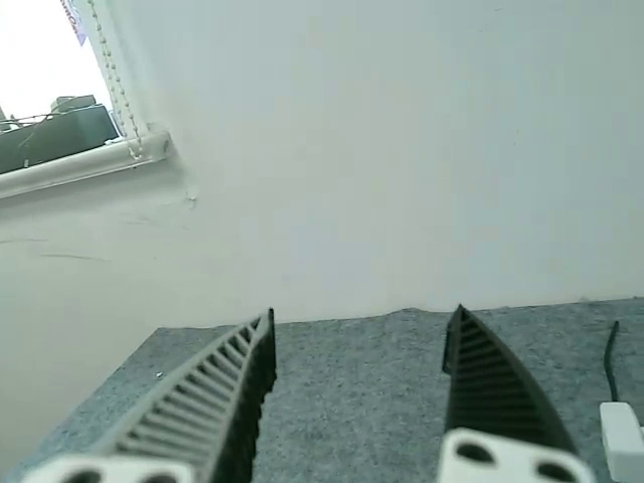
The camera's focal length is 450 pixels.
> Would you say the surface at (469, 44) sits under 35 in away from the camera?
yes
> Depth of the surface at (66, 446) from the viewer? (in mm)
461 mm
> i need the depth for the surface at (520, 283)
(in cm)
49.0 cm
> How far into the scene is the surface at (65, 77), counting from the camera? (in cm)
63.4 cm
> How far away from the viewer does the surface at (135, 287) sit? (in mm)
640 mm
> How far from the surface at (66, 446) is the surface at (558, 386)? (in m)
0.472 m
